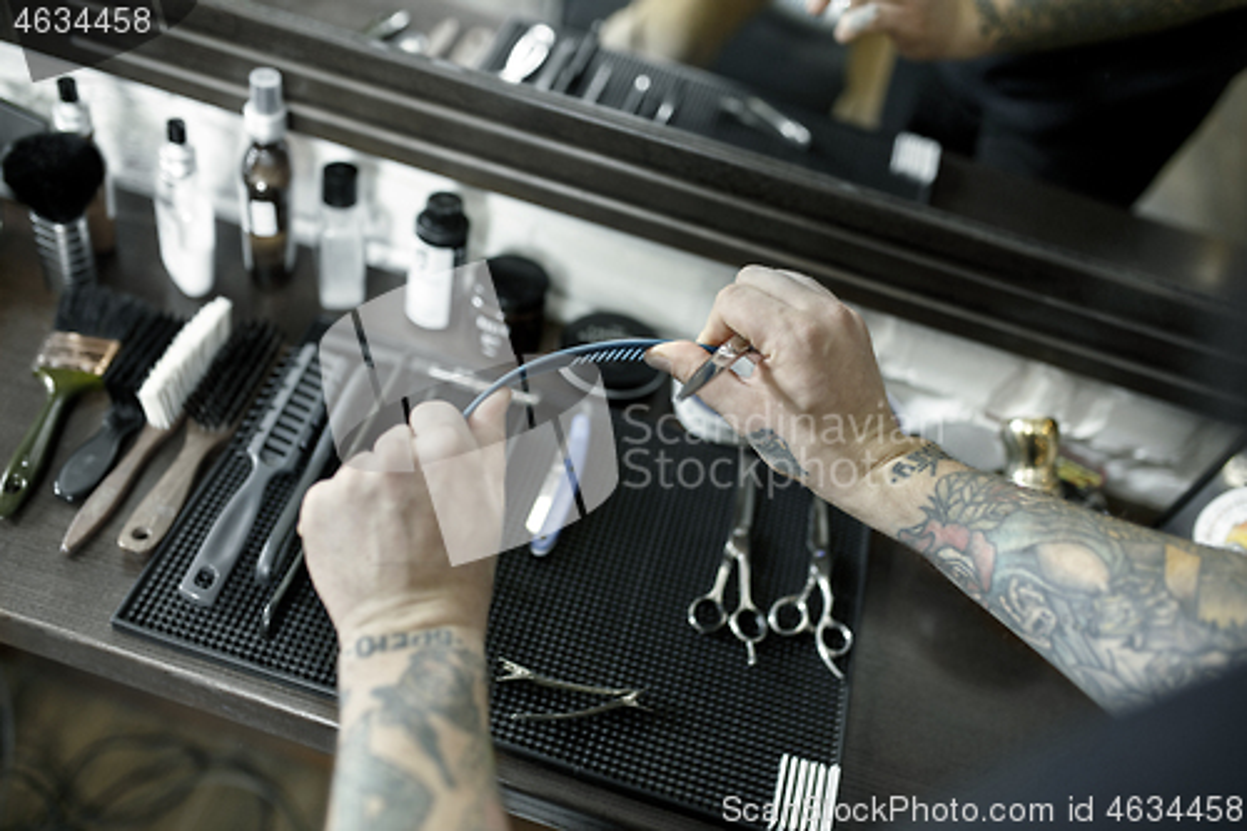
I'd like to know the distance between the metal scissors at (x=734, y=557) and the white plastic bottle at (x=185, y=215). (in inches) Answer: 17.0
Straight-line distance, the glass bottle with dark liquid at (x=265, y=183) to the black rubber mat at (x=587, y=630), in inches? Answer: 14.5
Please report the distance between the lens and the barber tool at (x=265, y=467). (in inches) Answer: 32.8
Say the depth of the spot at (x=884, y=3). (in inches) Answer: 33.7
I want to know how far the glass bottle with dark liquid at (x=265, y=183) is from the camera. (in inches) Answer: 35.7
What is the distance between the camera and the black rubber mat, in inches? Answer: 32.0
